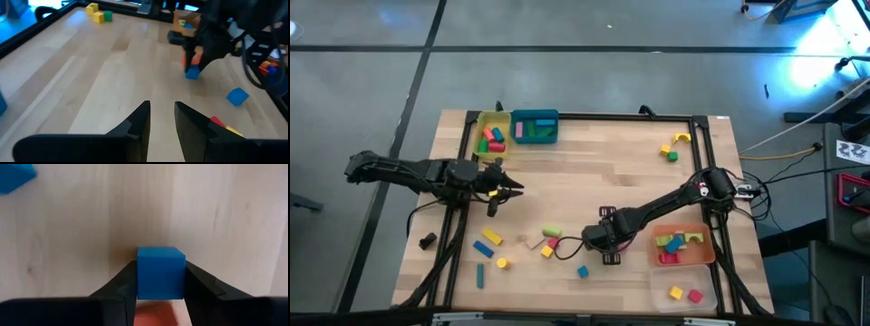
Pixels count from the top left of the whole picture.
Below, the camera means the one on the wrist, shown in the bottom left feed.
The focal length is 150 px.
Please tell me the depth of the small blue cube at 160,272 as seen from the camera.
[A] 44 centimeters
[B] 9 centimeters
[C] 4 centimeters
[D] 20 centimeters
B
What's the z-distance of pixel 275,241 from the camera?
[A] 21 centimeters
[B] 12 centimeters
[C] 7 centimeters
[D] 4 centimeters
B
quick q: pixel 40,179 under 20 centimeters from the cam?
[A] No
[B] Yes
B
What's farther from the viewpoint: pixel 252,199 or pixel 158,258?
[A] pixel 158,258
[B] pixel 252,199
B
Roughly how far is pixel 275,241 from the small blue cube at 160,272 in the actual scene?
[A] 11 centimeters
[B] 16 centimeters
A
Estimate depth: pixel 82,295.
[A] 13 centimeters
[B] 18 centimeters
A
Please report the distance between the lens and pixel 25,236.
[A] 12 centimeters
[B] 18 centimeters
[C] 27 centimeters
[D] 41 centimeters
A
distance camera pixel 66,178
[A] 11 centimeters
[B] 24 centimeters
[C] 16 centimeters
A
